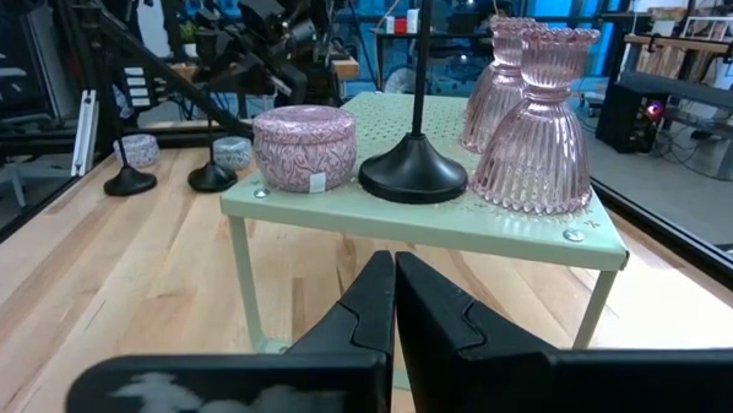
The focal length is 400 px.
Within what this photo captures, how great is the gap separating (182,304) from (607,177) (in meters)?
2.991

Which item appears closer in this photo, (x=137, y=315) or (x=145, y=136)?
(x=137, y=315)

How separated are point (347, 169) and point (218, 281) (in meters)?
0.212

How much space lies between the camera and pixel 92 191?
55.1 cm

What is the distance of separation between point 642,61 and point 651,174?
3.910ft

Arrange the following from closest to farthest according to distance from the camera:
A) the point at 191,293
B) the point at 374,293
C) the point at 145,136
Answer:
the point at 374,293
the point at 191,293
the point at 145,136

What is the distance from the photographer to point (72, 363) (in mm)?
292

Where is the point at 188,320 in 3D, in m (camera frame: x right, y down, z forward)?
(-0.149, 0.095, 0.334)

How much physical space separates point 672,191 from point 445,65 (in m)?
2.859

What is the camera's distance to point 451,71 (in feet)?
15.429

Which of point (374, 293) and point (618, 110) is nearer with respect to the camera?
point (374, 293)

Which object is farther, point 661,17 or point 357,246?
point 661,17

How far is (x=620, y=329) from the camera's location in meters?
0.326

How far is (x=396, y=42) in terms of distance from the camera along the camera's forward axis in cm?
419.1

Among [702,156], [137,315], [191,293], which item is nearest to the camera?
[137,315]

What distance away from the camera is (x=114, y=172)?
61.4 cm

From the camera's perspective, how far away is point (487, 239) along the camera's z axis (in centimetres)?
19.9

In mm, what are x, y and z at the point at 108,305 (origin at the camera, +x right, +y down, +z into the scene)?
(-226, 87, 348)

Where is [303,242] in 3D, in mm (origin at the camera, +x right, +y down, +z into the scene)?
(-70, 39, 444)

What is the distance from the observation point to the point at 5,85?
2.249 meters

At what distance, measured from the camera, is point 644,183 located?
263.8 centimetres

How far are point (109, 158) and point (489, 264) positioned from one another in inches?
24.83

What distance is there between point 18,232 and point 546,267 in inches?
22.97
